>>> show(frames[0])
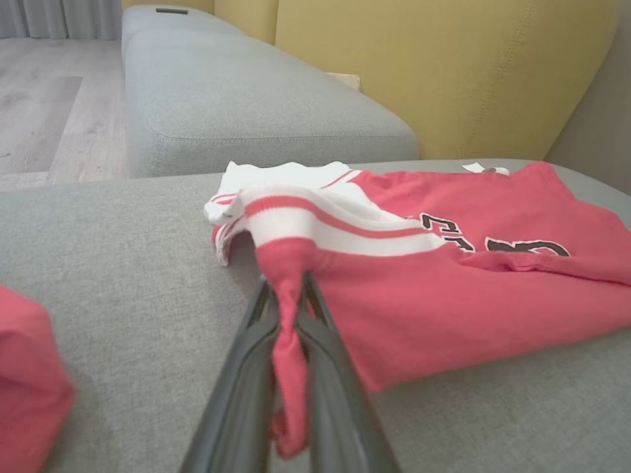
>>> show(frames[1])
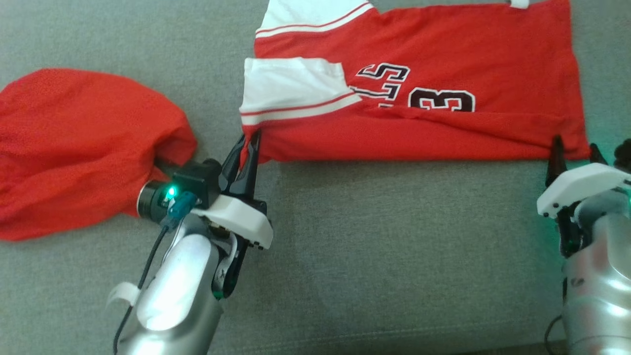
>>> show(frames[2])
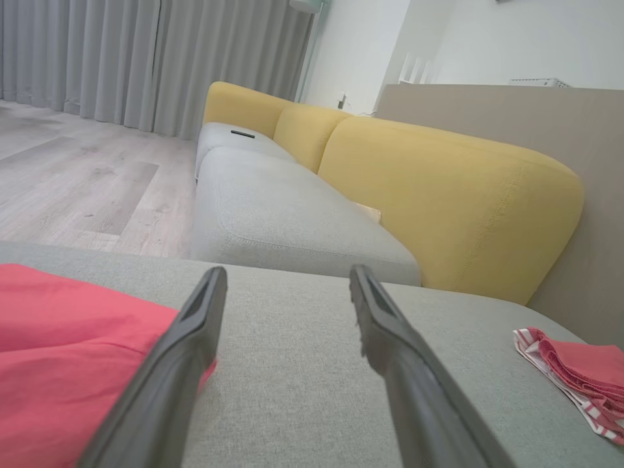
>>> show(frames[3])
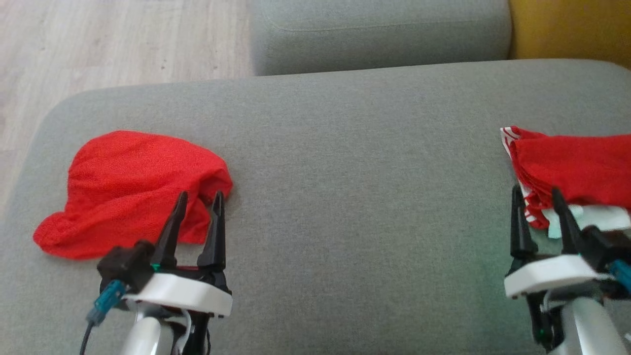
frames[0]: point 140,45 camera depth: 0.953 m
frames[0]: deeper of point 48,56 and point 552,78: point 48,56
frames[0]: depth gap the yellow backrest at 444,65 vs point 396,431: 0.543 m
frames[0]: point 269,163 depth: 0.545 m
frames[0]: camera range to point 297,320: 0.080 m
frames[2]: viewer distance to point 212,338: 0.081 m
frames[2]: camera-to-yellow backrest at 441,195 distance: 0.909 m
